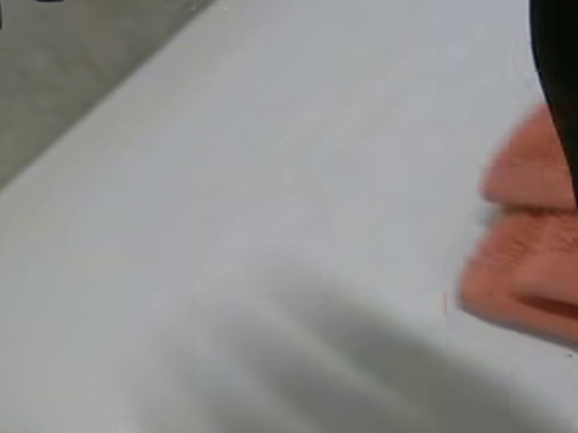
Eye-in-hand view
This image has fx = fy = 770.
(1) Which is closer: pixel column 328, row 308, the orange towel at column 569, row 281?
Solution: orange towel at column 569, row 281
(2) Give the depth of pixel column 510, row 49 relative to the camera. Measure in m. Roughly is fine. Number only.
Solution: 0.36
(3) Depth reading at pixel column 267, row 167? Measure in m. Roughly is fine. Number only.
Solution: 0.40
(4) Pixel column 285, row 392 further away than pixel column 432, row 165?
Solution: No.
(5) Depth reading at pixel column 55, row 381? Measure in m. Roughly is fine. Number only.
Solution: 0.36
